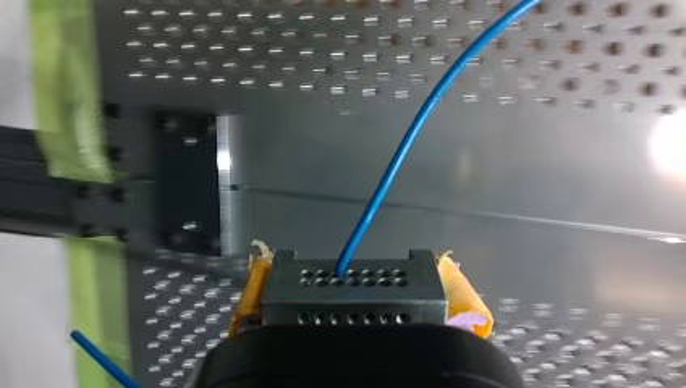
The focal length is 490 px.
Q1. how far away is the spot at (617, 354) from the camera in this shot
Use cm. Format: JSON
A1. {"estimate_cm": 29.7}

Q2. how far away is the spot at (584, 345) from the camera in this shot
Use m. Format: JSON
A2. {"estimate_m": 0.300}

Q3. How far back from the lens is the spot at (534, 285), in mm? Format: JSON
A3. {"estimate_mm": 299}

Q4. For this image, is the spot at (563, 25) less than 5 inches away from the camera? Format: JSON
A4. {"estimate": false}

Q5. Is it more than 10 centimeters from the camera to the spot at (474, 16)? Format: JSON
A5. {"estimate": true}

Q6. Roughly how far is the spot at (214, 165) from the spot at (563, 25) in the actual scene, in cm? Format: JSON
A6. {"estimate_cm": 22.6}

